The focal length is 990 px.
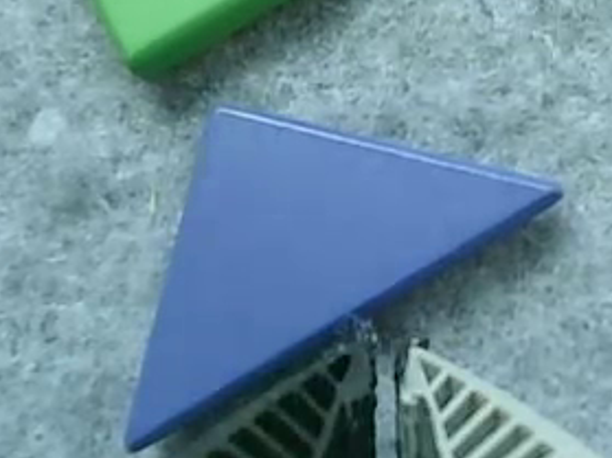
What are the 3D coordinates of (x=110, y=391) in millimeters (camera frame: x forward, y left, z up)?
(142, 27, -22)

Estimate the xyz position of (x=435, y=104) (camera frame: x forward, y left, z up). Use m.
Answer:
(0.136, -0.018, 0.017)

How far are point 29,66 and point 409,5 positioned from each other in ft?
0.182

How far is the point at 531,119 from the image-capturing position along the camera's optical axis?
13.3cm

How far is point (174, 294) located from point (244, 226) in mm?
13

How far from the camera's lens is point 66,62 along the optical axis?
148mm

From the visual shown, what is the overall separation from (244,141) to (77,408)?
0.045 m

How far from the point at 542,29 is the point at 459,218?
0.031 meters

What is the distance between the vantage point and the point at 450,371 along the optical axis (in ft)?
0.374

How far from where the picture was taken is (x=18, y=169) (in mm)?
148

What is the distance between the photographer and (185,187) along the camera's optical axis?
0.467 ft

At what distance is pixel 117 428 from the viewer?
14.1 cm

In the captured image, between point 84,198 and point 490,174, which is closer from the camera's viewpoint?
point 490,174

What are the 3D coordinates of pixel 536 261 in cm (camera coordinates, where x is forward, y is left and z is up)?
(13.1, -3.1, -0.4)

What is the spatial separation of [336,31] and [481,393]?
2.27 inches

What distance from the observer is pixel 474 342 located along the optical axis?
132mm

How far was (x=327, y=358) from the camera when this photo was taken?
4.88 inches

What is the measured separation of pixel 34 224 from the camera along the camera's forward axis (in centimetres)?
14.6

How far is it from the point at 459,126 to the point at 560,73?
16 millimetres
